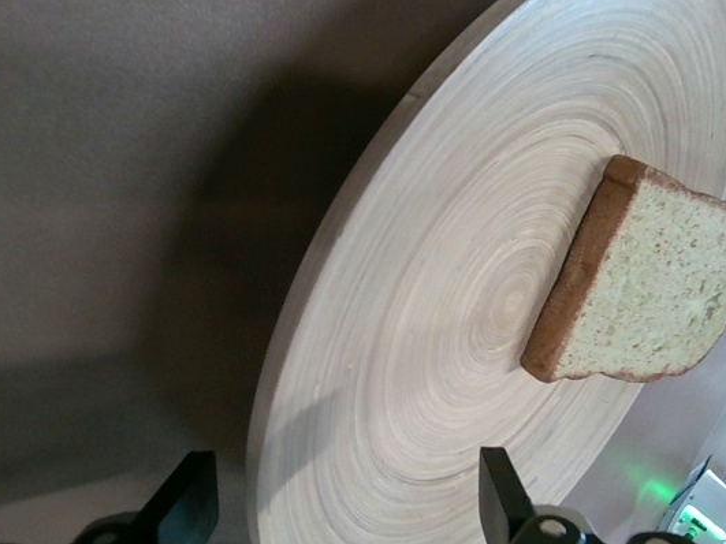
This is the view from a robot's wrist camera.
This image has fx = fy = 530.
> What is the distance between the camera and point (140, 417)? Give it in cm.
15.9
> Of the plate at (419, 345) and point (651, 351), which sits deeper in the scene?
point (651, 351)
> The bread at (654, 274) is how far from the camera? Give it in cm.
26.4
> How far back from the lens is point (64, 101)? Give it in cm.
11.3
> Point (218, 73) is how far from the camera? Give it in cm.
13.1
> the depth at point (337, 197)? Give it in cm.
12.1
